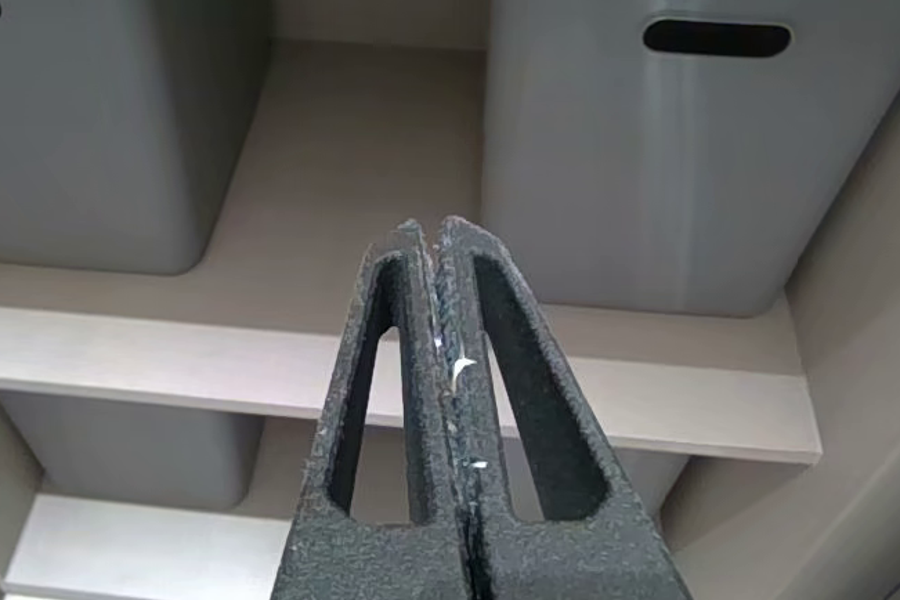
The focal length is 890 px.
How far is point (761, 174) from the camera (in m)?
0.56
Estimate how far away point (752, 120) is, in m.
0.52
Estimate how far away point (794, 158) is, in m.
0.54
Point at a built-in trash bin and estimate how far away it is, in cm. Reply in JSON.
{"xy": [690, 91], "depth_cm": 51.1}
